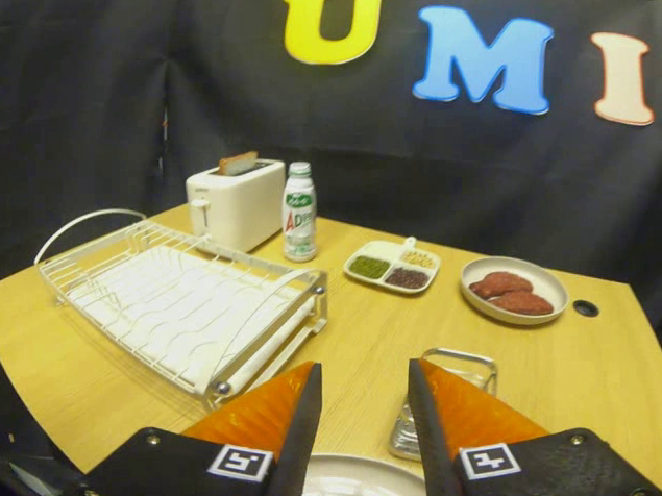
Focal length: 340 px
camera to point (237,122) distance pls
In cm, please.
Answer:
89.2cm from the camera.
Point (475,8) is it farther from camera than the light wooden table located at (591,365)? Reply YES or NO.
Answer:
YES.
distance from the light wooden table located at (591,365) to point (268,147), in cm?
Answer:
That's roughly 92.0cm.
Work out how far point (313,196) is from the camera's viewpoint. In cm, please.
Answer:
Maybe 58.1cm.
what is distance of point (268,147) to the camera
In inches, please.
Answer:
It's about 35.3in away.
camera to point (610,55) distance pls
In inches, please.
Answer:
Roughly 18.0in from the viewpoint.
